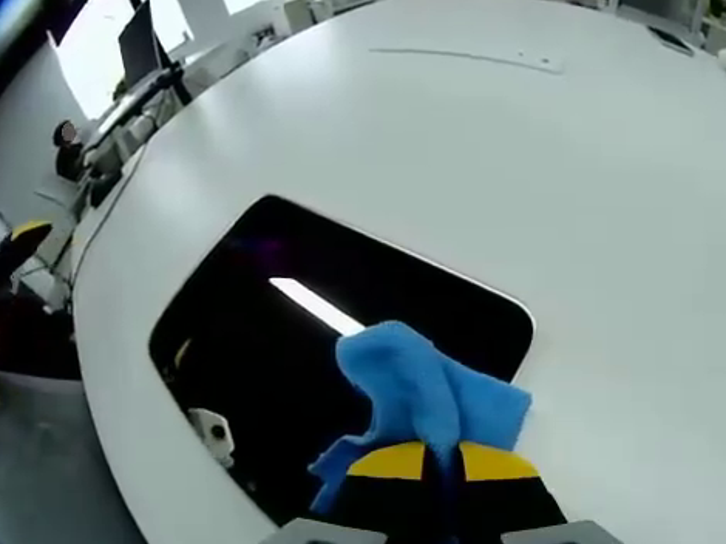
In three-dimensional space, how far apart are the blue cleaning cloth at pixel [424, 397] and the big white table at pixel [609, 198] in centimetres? 17.9
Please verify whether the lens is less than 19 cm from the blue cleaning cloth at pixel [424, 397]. Yes.
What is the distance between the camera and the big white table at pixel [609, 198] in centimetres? 16.7
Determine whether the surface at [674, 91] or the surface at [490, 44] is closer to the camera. surface at [674, 91]
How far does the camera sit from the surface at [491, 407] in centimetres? 10.7
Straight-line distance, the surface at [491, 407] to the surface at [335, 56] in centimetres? 55.7
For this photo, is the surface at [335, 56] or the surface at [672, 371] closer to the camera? surface at [672, 371]
